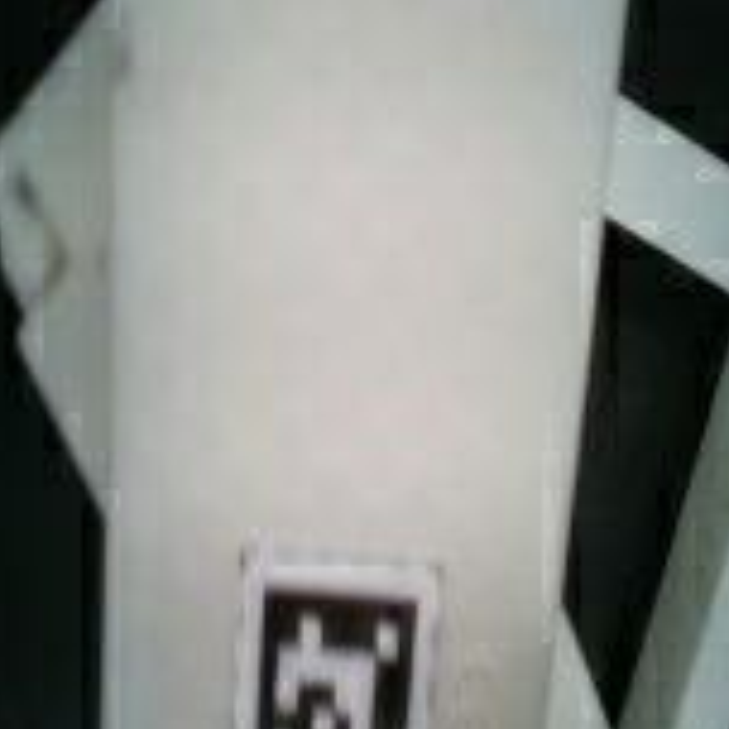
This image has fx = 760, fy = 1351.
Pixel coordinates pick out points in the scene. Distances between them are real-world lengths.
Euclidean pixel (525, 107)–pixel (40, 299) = 3.1 inches
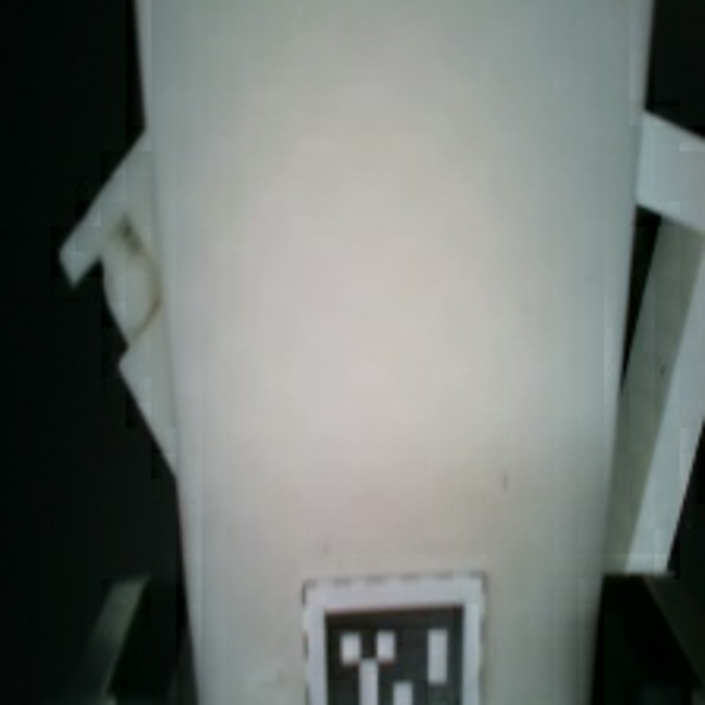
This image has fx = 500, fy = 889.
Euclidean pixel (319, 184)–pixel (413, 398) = 0.7 inches
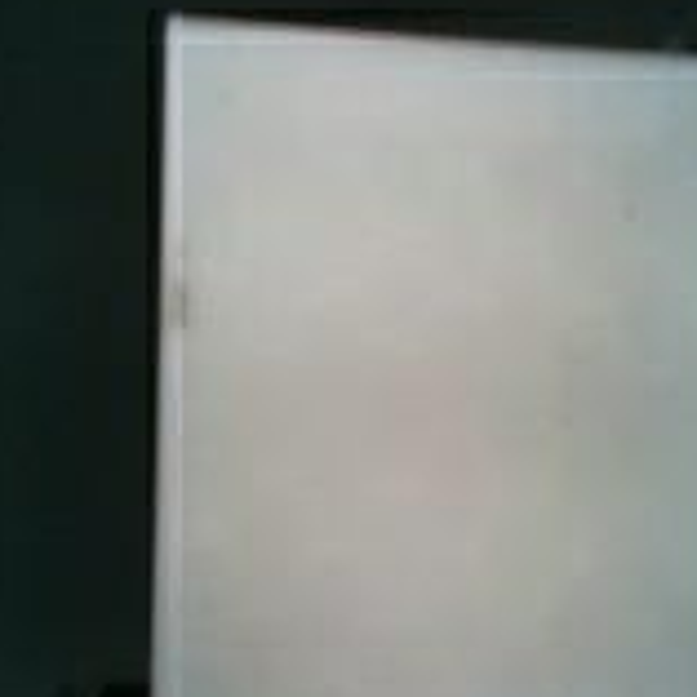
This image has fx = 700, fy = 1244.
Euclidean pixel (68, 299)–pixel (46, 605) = 1.0 inches
